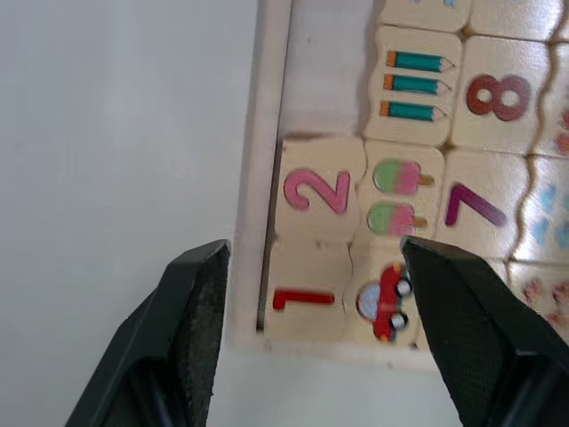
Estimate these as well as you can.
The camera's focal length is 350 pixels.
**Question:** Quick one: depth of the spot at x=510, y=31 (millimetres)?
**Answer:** That's 110 millimetres.

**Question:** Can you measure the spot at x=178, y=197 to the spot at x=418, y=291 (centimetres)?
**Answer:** That's roughly 8.1 centimetres.

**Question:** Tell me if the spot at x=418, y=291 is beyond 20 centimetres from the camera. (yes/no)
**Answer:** No

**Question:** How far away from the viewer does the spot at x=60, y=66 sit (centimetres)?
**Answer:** The depth is 11.3 centimetres.

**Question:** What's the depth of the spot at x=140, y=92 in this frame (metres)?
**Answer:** Roughly 0.114 metres from the viewpoint.

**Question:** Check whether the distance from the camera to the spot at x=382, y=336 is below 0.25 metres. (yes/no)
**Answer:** Yes

